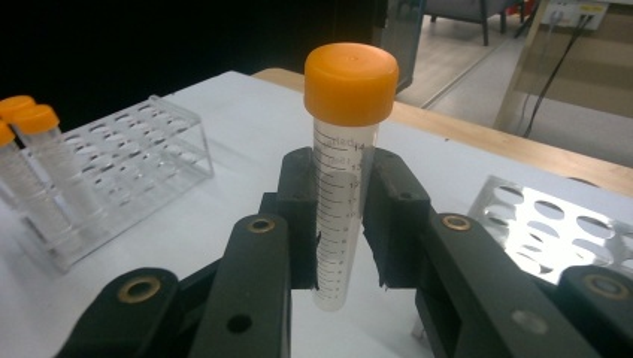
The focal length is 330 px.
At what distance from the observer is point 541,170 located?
353 millimetres

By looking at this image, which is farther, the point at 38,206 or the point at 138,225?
the point at 138,225

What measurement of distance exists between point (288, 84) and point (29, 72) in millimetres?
460

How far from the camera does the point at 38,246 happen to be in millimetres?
275

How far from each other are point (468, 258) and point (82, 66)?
0.784m

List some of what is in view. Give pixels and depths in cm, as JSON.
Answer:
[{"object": "orange cap", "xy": [351, 87], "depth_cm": 5.9}]

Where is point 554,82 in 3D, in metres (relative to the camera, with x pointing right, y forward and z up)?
(0.923, 1.247, 0.373)

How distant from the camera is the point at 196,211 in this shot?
0.309 meters

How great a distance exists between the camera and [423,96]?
2.117m

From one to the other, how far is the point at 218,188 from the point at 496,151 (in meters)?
0.345

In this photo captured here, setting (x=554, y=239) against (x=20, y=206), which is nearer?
(x=554, y=239)

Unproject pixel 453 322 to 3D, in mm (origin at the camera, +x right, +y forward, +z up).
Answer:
(29, 68, -31)

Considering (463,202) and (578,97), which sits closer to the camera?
(463,202)

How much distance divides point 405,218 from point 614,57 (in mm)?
1505

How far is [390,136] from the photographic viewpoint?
0.413 meters

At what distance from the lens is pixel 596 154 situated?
1.550m

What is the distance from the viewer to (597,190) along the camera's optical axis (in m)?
0.325

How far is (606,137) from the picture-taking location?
5.491 feet
